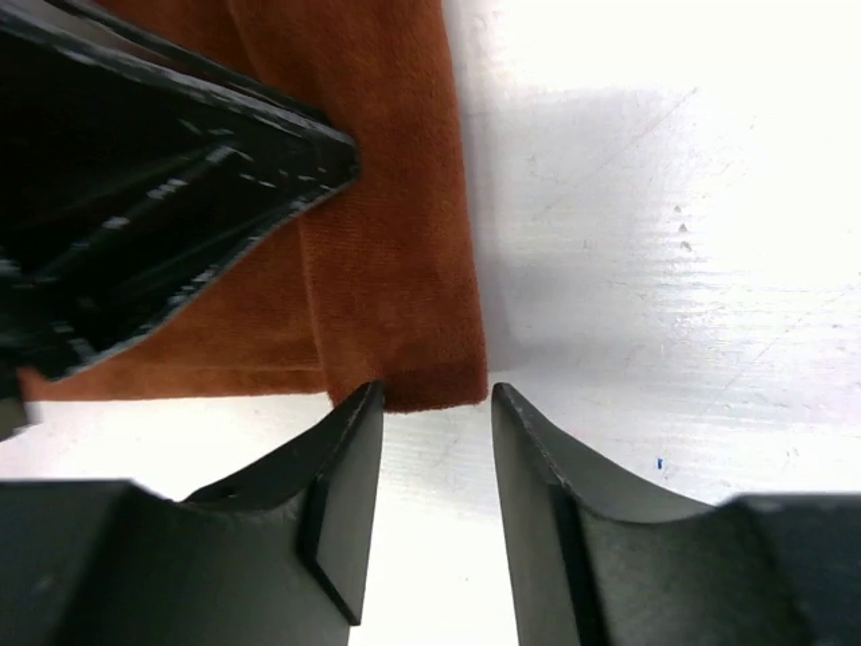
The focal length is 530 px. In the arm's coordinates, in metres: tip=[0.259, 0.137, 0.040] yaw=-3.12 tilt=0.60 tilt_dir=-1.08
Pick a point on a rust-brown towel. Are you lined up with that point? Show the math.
Rust-brown towel: at (359, 292)
Where the gripper would land if it went straight down: (447, 379)
Error right in the image ≈ -0.026 m
Error up in the image ≈ 0.026 m
Image right, in the arm's axes = (cos(yaw), sin(yaw)) = (cos(-3.12), sin(-3.12)) = (-1.000, -0.022)
Image up, in the arm's axes = (-sin(yaw), cos(yaw)) = (0.022, -1.000)
Move = error right × image right + error up × image up = -0.026 × (-1.000, -0.022) + 0.026 × (0.022, -1.000) = (0.027, -0.025) m
New position = tip + move = (0.259, 0.137) + (0.027, -0.025) = (0.286, 0.112) m
Length of the move = √(0.027² + (-0.025)²) = 0.037 m
Lined up (within 0.02 m)? 0.037 ≥ 0.02, so no
